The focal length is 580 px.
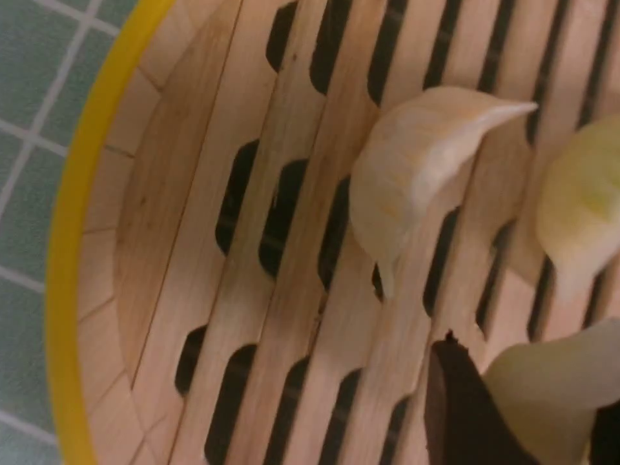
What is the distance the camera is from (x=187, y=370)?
14.6cm

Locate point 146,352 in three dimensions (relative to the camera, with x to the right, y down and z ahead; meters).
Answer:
(-0.041, 0.030, 0.145)

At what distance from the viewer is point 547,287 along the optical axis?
151mm

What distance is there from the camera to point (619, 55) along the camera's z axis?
0.15 m

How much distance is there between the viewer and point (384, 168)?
13.0 cm

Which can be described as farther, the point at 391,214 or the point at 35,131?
the point at 35,131

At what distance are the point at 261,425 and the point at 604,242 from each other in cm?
9.2

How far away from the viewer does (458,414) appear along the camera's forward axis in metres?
0.09

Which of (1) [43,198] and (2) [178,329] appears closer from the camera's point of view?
(2) [178,329]

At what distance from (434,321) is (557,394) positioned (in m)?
0.06

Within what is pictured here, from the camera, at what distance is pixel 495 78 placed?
151 mm

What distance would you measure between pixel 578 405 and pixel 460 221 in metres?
0.06

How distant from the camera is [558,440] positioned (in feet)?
0.31

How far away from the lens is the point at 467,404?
0.300 ft

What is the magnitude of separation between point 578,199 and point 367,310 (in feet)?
0.18

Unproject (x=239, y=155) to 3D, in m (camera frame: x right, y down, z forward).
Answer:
(-0.018, -0.019, 0.148)

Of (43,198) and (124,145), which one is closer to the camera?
(124,145)

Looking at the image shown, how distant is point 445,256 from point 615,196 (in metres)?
0.04

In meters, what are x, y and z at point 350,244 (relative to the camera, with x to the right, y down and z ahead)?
(0.010, 0.003, 0.149)

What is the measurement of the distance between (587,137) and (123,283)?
0.379ft

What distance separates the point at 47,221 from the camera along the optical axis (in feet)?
0.54
